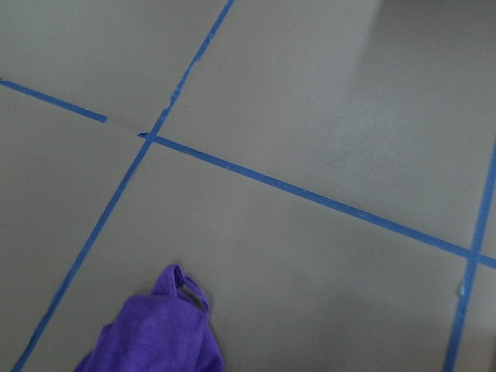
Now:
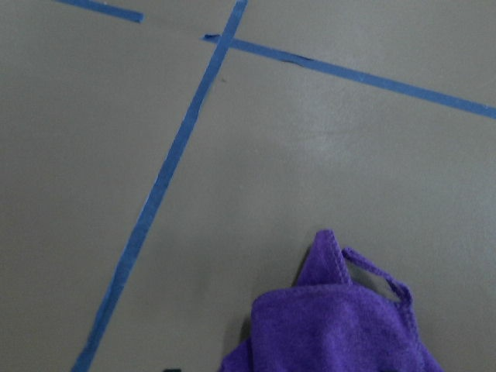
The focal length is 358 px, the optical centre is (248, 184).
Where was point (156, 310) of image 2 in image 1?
[83, 298]
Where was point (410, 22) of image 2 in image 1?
[273, 126]
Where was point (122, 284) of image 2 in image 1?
[69, 282]
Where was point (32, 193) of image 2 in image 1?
[32, 227]
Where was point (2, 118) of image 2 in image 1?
[22, 182]
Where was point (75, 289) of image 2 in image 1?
[45, 282]
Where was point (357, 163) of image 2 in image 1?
[211, 223]
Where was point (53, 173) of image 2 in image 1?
[43, 217]
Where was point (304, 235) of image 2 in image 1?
[170, 264]
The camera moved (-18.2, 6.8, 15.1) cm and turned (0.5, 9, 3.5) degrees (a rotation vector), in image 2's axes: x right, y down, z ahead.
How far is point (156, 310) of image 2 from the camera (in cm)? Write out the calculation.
Same point in image 1: (83, 298)
Lens distortion: small
Corrected for the turn = (83, 298) rotated by (-0.5, -9, -3.5) degrees = (17, 325)
Parallax in x = 17 − 156 = -139 px
Pixels from centre = 17 − 248 = -231 px
Depth = (focal length × move right − pixels from centre × move ahead) / parallax = (358 × (-18.2) − (-231) × 15.1) / (-139) = (-6515.6 − (-3488.1)) / (-139) = -3027.5 / (-139) = 21.8 cm
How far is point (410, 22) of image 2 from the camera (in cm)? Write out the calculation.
Same point in image 1: (273, 126)
Lens distortion: small
Corrected for the turn = (273, 126) rotated by (-0.5, -9, -3.5) degrees = (213, 129)
Parallax in x = 213 − 410 = -197 px
Pixels from centre = 213 − 248 = -35 px
Depth = (focal length × move right − pixels from centre × move ahead) / parallax = (358 × (-18.2) − (-35) × 15.1) / (-197) = (-6515.6 − (-528.5)) / (-197) = -5987.1 / (-197) = 30.4 cm
